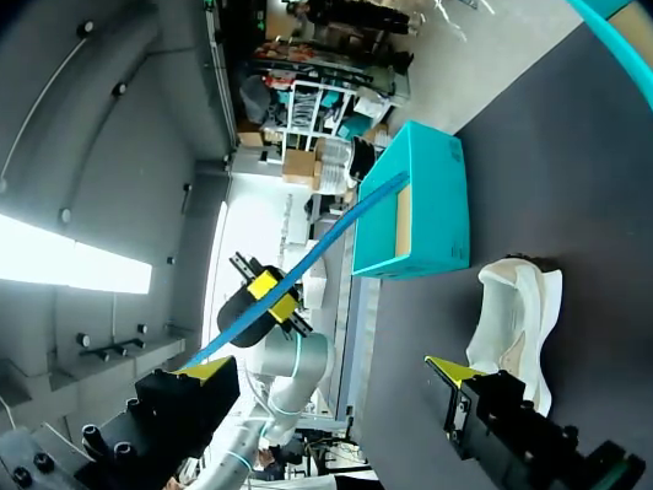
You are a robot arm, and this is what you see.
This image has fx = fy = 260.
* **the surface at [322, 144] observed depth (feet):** 9
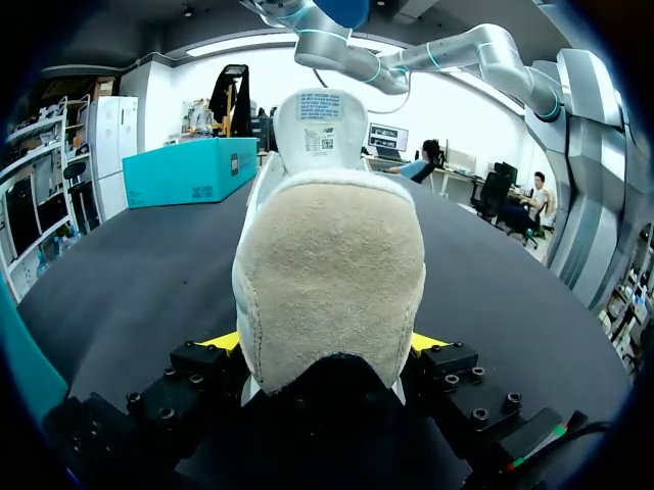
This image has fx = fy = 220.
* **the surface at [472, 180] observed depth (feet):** 9
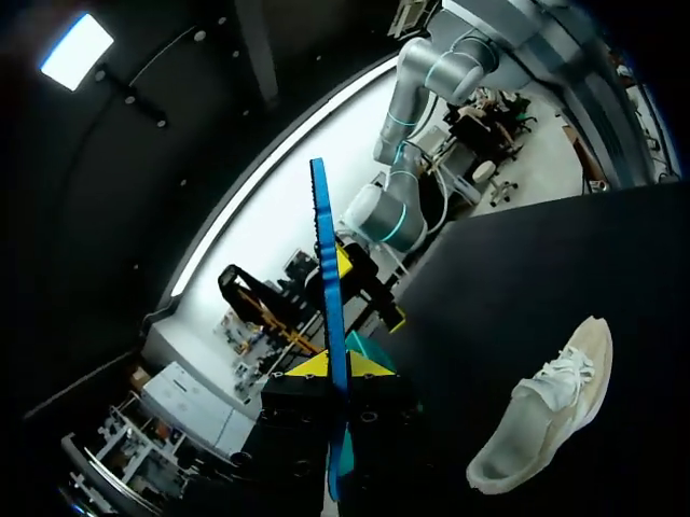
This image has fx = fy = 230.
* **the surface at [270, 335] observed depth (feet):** 9
